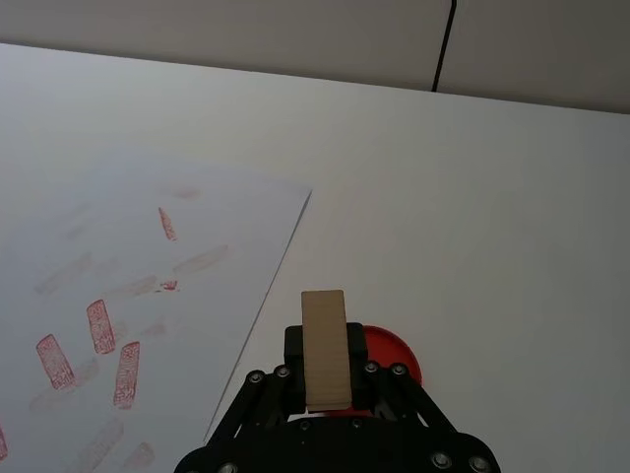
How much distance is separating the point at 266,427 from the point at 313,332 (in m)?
0.044

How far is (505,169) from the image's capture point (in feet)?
1.077

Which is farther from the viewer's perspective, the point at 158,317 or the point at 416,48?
the point at 416,48

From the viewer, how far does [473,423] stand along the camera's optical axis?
0.728ft

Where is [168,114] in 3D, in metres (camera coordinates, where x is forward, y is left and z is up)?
(0.386, 0.144, 0.122)

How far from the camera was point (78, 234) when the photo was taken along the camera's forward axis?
1.005ft

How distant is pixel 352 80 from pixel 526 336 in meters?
0.298

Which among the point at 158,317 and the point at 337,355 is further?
the point at 158,317

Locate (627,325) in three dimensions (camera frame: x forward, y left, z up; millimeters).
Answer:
(253, -207, -58)

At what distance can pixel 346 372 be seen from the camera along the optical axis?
15.3 centimetres

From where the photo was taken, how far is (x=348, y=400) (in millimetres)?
150

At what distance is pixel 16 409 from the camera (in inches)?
9.09

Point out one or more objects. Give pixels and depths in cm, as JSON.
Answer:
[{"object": "stamp", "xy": [324, 315], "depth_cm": 16.0}]

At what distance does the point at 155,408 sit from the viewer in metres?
0.232

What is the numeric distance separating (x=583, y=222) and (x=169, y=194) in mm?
333

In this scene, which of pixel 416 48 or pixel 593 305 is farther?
pixel 416 48

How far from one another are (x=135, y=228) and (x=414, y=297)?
0.728 ft

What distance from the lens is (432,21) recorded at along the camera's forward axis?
1.127 feet
